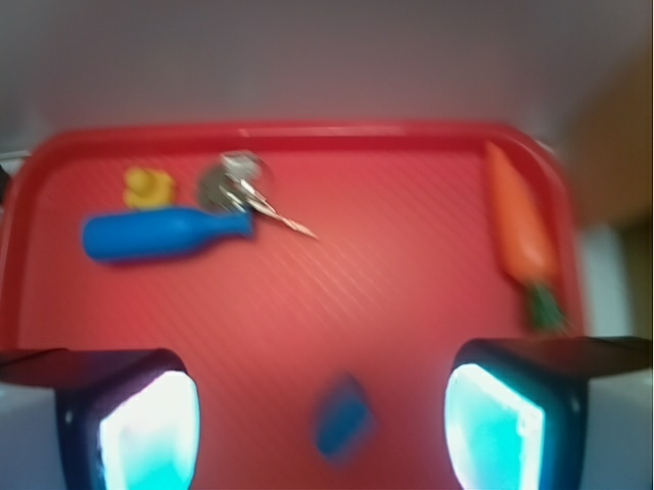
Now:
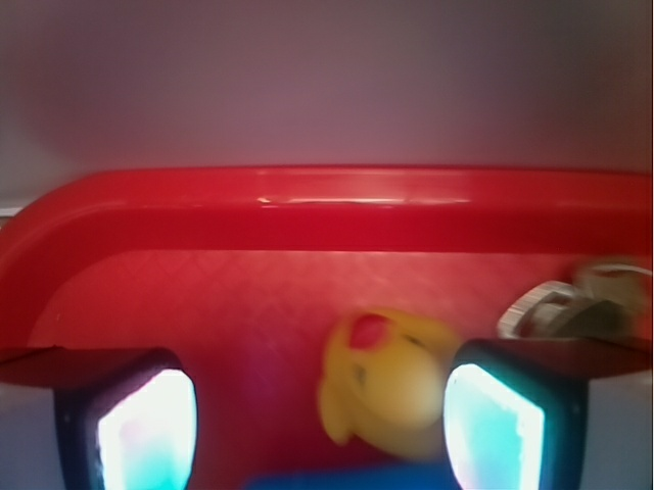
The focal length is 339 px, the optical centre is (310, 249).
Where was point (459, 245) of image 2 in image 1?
[187, 153]
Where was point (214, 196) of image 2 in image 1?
[100, 138]
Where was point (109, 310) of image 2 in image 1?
[67, 184]
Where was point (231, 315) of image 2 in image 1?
[108, 182]
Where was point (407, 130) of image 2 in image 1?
[159, 112]
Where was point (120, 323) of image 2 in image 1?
[70, 188]
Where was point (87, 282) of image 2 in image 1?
[59, 174]
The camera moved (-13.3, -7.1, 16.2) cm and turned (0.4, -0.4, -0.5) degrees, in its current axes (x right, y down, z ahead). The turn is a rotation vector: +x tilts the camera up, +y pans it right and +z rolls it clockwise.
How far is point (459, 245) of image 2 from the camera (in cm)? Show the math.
In image 1: (187, 153)
Lens distortion: small
Without the rotation = (187, 153) rotated by (-0.4, 0.4, 0.5) degrees = (191, 155)
Parallax in x = 191 - 459 = -268 px
Pixels from centre = 191 - 310 = -119 px
Depth = (focal length * move right - pixels from centre * move ahead) / parallax = (339 * (-13.3) - (-119) * 16.2) / (-268) = (-4508.7 - (-1927.8)) / (-268) = -2580.9 / (-268) = 9.6 cm
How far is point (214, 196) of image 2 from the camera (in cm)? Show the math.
In image 1: (100, 138)
Lens distortion: too large to triangulate
Depth: about 8.9 cm
